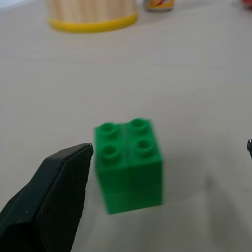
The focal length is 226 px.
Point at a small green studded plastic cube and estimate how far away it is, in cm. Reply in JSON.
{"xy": [129, 165], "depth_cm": 10.6}
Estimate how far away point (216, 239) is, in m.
0.113
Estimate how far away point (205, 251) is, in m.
0.109
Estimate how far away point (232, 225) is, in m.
0.119
